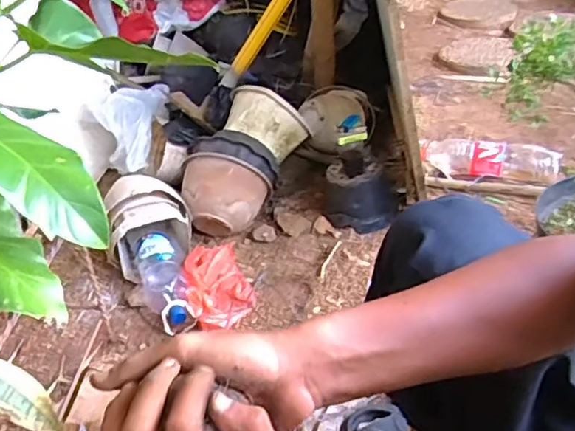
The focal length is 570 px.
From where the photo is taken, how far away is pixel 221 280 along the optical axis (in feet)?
3.931

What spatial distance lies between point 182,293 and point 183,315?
0.047 meters

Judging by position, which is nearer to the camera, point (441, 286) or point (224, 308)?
point (441, 286)

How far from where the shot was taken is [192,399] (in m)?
0.305

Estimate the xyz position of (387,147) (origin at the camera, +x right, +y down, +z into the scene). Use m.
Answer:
(0.269, -0.183, 1.540)

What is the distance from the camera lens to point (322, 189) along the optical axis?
1.508 meters

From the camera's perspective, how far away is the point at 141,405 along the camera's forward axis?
0.303 meters

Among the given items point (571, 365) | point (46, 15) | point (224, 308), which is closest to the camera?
point (571, 365)

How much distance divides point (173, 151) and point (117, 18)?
67.1cm

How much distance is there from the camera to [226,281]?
1201 millimetres

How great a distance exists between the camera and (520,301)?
1.267 feet

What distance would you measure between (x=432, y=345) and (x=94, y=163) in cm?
135.2

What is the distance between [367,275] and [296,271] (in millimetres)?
150

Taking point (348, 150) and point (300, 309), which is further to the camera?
point (348, 150)

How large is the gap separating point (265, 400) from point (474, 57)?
6.034 feet

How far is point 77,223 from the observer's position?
0.506m

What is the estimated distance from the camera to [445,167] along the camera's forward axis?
1.468 meters

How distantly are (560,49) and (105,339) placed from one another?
0.933 m

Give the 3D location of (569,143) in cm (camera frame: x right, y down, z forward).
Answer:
(72.3, -18.4, 148.0)

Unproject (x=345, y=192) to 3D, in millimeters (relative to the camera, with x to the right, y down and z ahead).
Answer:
(129, -50, 1277)

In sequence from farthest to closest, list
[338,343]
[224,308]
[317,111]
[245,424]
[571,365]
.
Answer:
[317,111], [224,308], [571,365], [338,343], [245,424]

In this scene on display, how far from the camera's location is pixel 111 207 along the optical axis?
119.6 centimetres

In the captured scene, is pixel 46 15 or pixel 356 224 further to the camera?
pixel 356 224
